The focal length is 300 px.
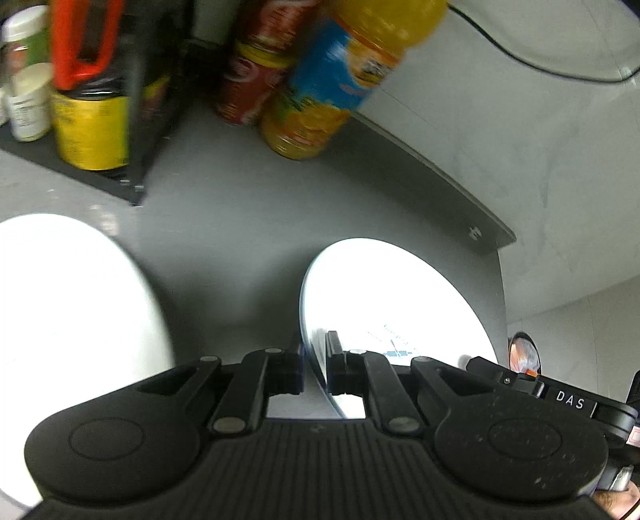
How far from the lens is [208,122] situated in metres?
0.281

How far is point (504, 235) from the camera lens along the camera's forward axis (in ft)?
1.583

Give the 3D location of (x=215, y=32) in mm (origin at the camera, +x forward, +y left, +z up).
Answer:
(236, 112, 256)

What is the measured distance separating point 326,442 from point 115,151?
231mm

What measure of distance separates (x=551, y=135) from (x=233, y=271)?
438 mm

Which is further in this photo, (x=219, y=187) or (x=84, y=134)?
(x=219, y=187)

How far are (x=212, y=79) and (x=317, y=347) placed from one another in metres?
0.330

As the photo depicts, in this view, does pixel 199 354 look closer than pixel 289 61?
Yes

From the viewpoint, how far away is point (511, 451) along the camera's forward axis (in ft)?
0.141

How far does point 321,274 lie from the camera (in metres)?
0.178

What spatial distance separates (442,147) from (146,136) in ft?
1.181

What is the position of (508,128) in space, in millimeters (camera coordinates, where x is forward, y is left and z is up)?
(304, -252, 183)

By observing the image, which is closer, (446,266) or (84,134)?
(84,134)

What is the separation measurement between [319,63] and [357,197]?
0.571ft

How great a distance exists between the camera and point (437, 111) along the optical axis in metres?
0.316

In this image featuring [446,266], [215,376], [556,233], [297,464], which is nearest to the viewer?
[297,464]

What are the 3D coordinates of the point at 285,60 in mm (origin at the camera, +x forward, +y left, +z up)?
(234, 31, 197)

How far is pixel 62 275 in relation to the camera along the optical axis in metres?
0.156

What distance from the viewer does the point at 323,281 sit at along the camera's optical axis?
0.588 feet

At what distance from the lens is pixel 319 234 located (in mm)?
305

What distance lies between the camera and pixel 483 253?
0.480 m

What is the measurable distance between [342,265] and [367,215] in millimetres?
176

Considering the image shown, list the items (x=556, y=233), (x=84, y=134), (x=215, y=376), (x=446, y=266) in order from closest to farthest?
(x=215, y=376), (x=84, y=134), (x=446, y=266), (x=556, y=233)
